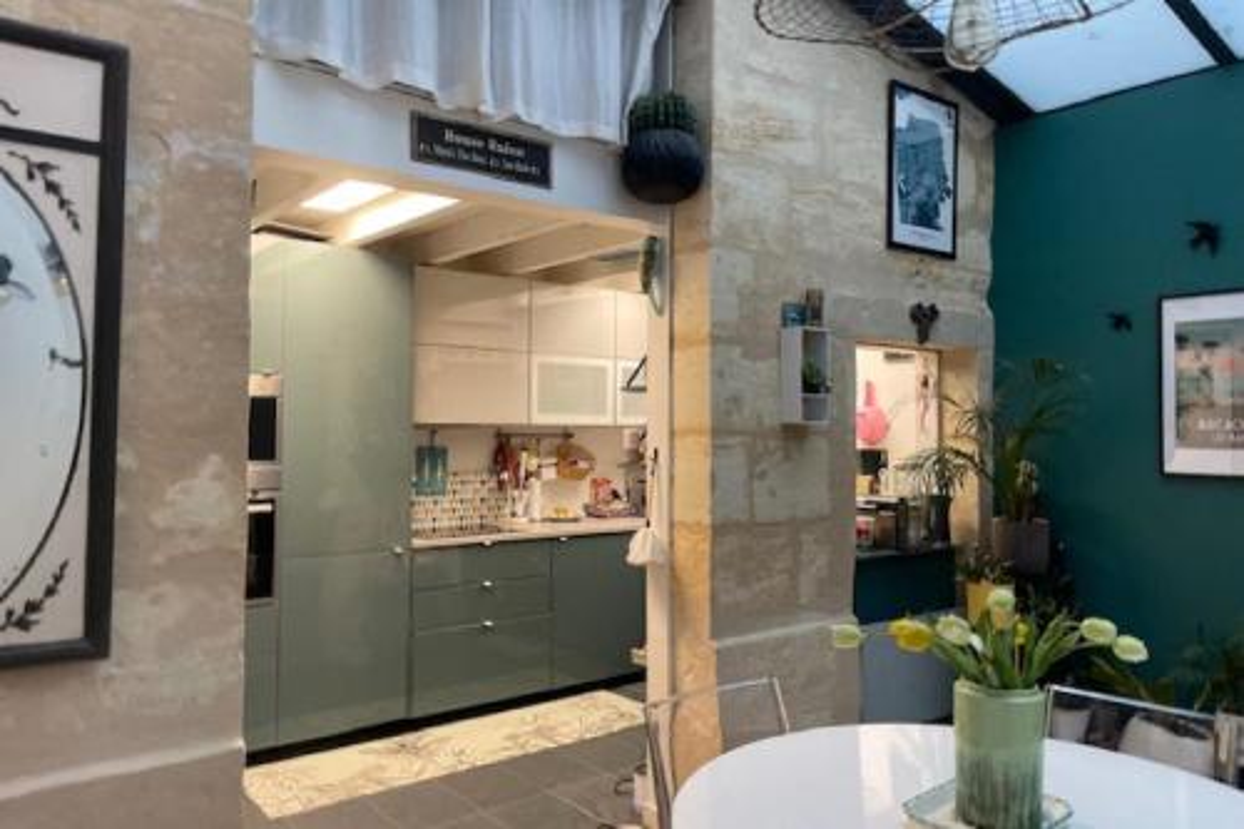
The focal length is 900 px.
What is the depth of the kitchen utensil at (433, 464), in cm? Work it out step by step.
Opposite edges: (433, 434), (433, 496)
Physical size ≈ 32.5 cm
Size in pixels = 496 - 434 = 62 px
Depth = focal length * physical size / size in pixels = 900 * 32.5 / 62 = 471.8 cm
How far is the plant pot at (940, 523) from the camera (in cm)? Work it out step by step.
Opposite edges: (939, 494), (938, 545)
Physical size ≈ 24.1 cm
Size in pixels = sqrt((939 - 938)^2 + (545 - 494)^2) = 51 px
Depth = focal length * physical size / size in pixels = 900 * 24.1 / 51 = 425.3 cm
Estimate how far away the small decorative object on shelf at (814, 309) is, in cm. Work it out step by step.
Opposite edges: (814, 288), (814, 325)
Physical size ≈ 14.6 cm
Size in pixels = 325 - 288 = 37 px
Depth = focal length * physical size / size in pixels = 900 * 14.6 / 37 = 355.1 cm
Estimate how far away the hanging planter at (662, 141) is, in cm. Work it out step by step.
Opposite edges: (662, 91), (662, 204)
Physical size ≈ 38.6 cm
Size in pixels = 204 - 91 = 113 px
Depth = focal length * physical size / size in pixels = 900 * 38.6 / 113 = 307.4 cm
